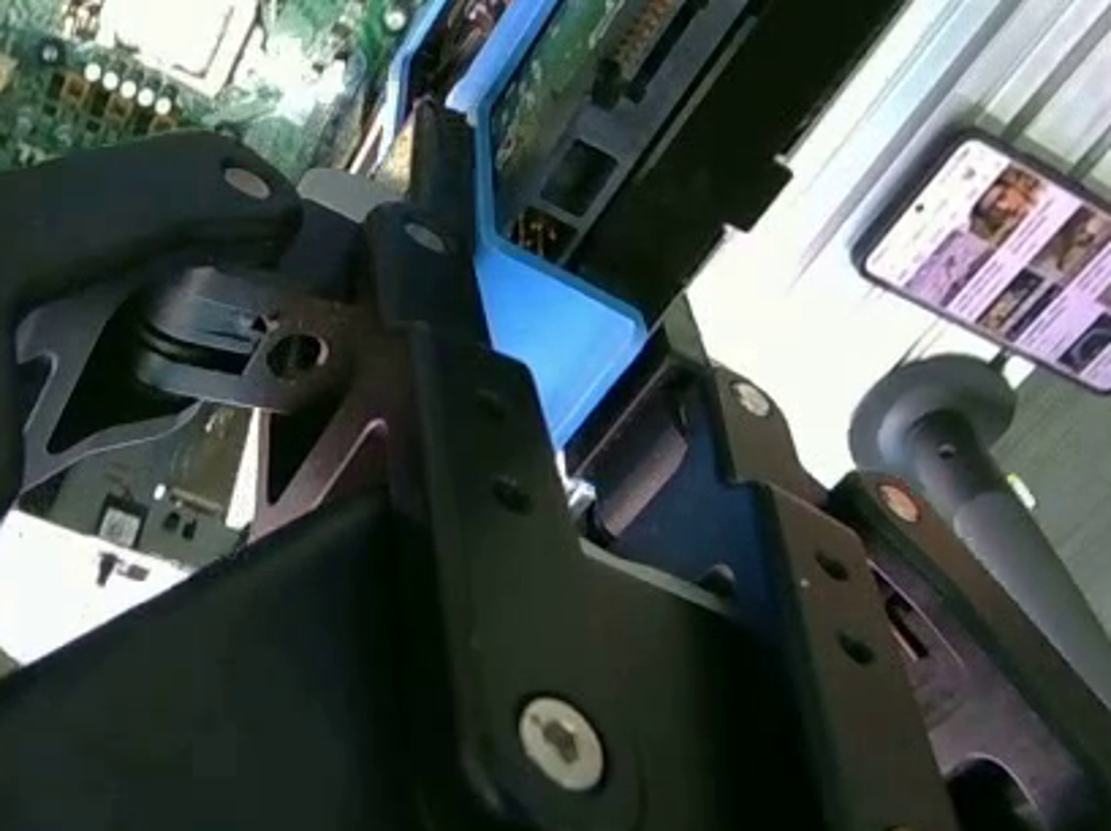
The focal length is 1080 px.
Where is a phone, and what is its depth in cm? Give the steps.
Location: (992, 243)
Endpoints: (1001, 346), (1080, 188)
Size in pixels = sqrt((1080 - 1001)^2 + (346 - 188)^2) = 177 px
Actual size: about 8.1 cm
Depth = focal length * actual size / size in pixels = 1080 * 8.1 / 177 = 49.4 cm
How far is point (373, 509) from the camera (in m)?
0.083
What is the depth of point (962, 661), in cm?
10.2
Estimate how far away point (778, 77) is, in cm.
12.1
